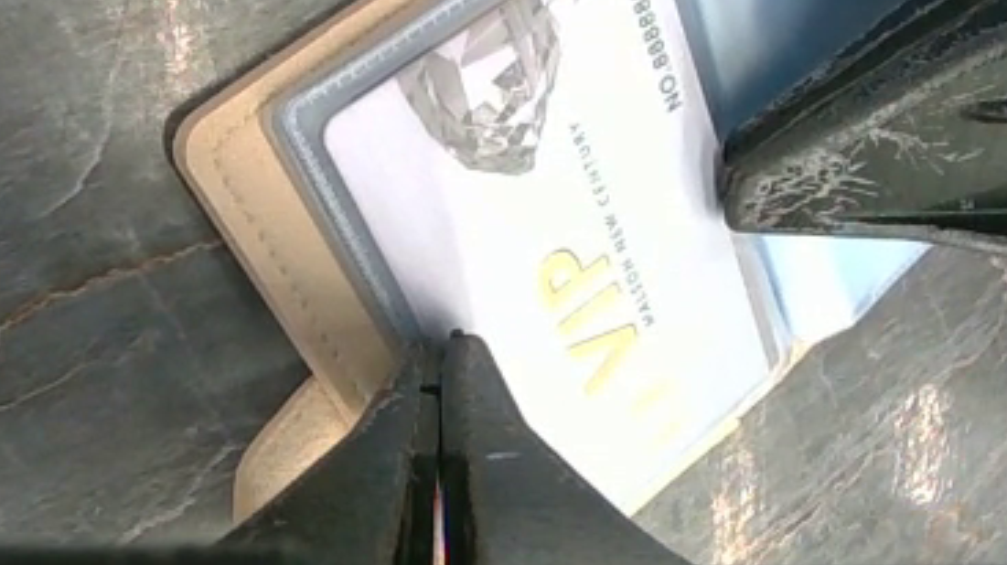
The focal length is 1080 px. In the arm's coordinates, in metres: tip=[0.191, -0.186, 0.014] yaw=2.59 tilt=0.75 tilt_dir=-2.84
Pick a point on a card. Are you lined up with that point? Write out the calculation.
Card: at (528, 168)
Spot straight below the gripper: (410, 348)
Offset right in the picture ≈ 0.017 m
Offset up in the picture ≈ 0.027 m
Picture right, in the arm's axes = (cos(yaw), sin(yaw)) = (cos(2.59), sin(2.59)) = (-0.852, 0.524)
Picture up, in the arm's axes = (-sin(yaw), cos(yaw)) = (-0.524, -0.852)
Move = offset right × picture right + offset up × picture up = 0.017 × (-0.852, 0.524) + 0.027 × (-0.524, -0.852) = (-0.029, -0.014) m
Goal = tip + move = (0.191, -0.186) + (-0.029, -0.014) = (0.162, -0.200) m
Distance to move = √((-0.029)² + (-0.014)²) = 0.032 m
Lined up (within 0.02 m)? 0.032 ≥ 0.02, so no
